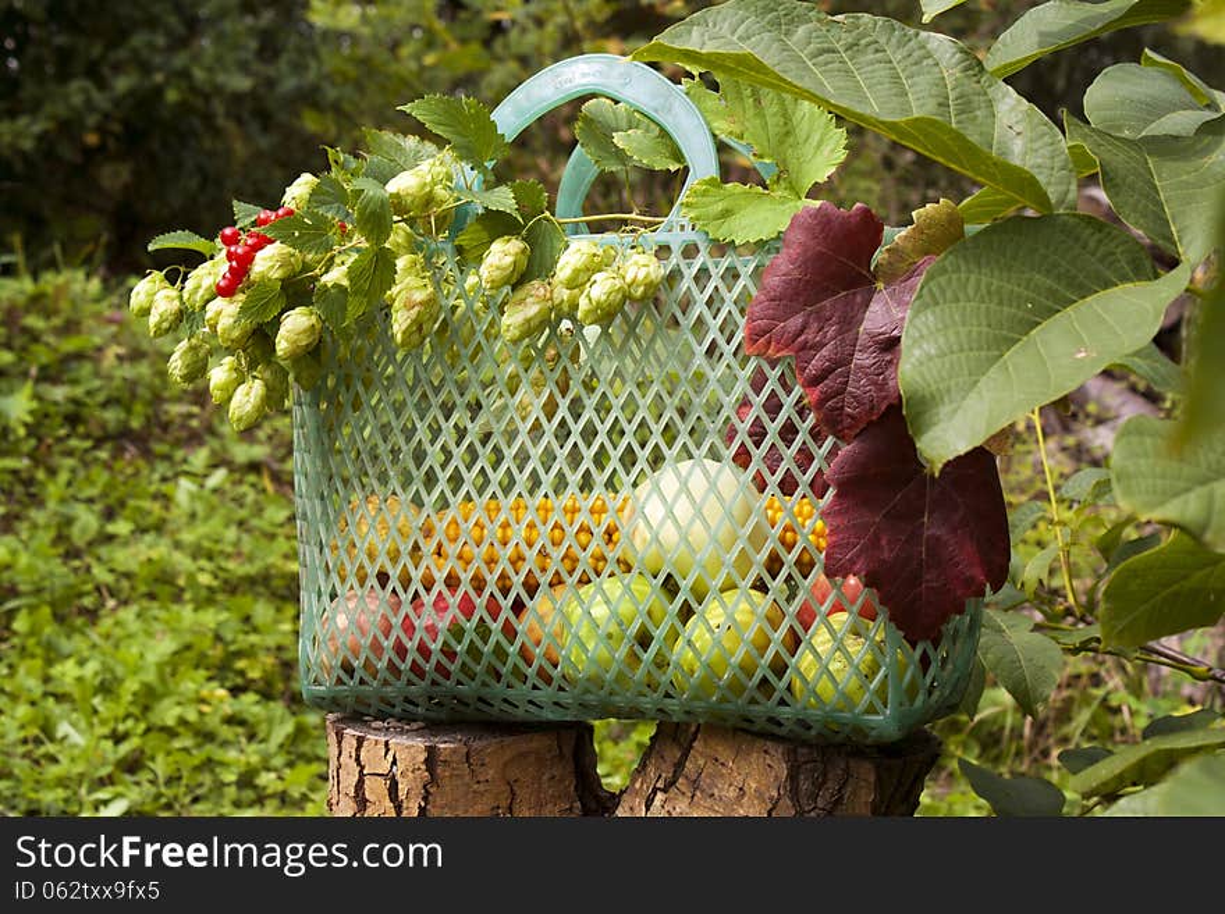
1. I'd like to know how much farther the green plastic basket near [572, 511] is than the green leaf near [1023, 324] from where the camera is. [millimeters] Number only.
223
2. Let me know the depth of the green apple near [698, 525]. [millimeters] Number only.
1064
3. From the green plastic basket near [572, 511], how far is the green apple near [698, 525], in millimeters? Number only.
76
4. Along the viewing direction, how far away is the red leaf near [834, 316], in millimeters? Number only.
1019
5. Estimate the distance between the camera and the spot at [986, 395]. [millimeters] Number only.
852
